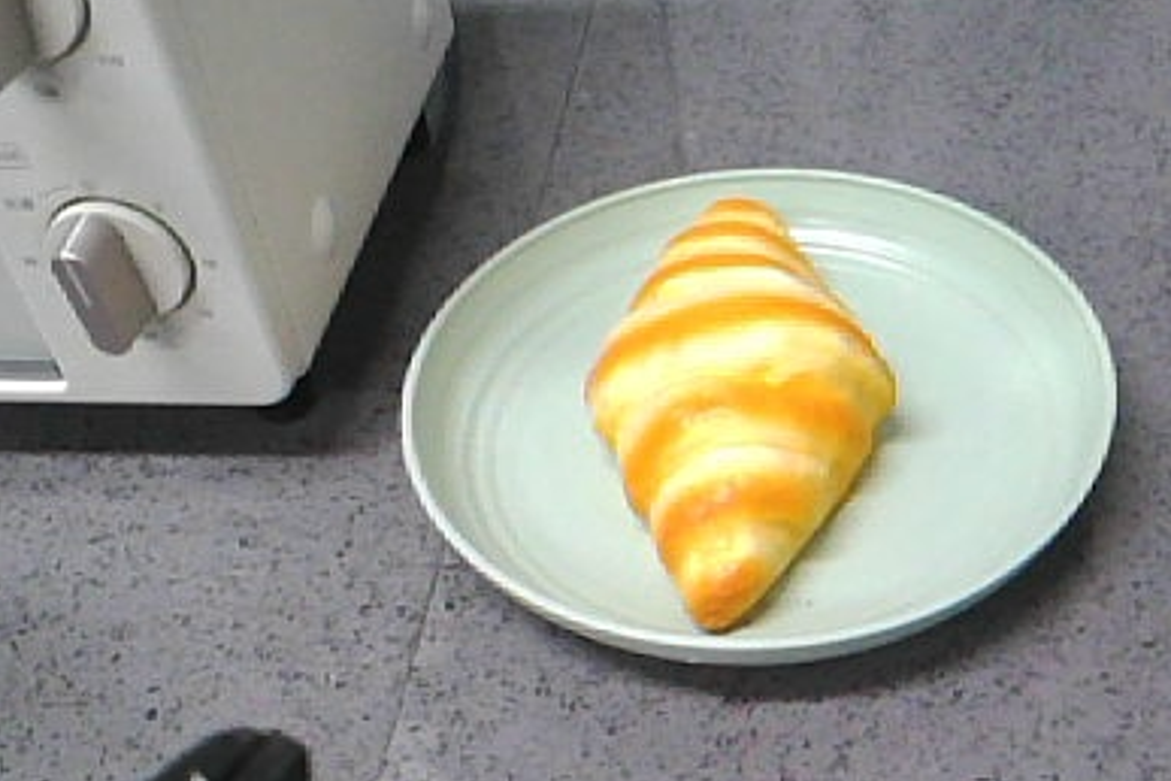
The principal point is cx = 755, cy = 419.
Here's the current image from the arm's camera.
[request] Determine the 3D coordinates of the bread in the camera frame, defined as x right, y down, z forward, and express them in meters.
[reply] [-0.003, -0.007, 0.383]
